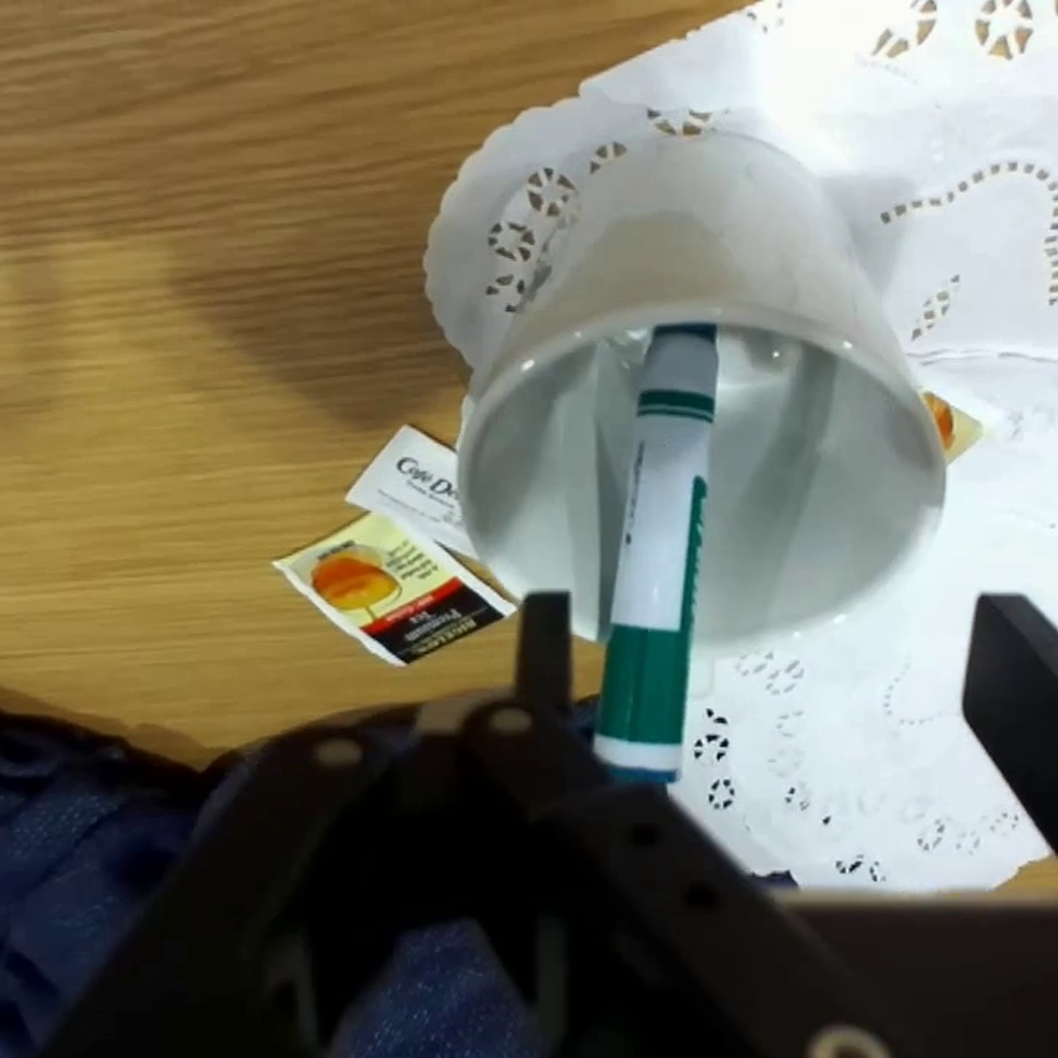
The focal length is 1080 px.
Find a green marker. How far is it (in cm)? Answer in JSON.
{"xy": [657, 563], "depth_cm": 23.2}
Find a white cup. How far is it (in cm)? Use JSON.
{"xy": [703, 240], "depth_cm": 20.6}
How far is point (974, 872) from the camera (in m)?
0.439
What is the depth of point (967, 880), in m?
0.443
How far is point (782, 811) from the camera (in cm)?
40.9
